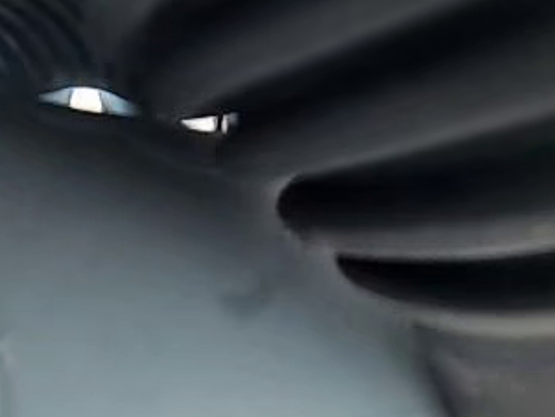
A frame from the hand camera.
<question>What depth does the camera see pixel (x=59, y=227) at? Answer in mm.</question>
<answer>59 millimeters</answer>
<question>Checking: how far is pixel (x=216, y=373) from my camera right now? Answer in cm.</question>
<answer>6.1 centimeters</answer>
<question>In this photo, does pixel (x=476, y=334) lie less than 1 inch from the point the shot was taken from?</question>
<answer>nope</answer>
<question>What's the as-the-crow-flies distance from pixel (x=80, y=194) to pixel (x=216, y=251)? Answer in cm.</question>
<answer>1.7 centimeters</answer>
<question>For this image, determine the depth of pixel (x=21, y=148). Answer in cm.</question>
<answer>6.3 centimeters</answer>
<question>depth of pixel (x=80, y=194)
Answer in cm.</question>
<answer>6.2 centimeters</answer>
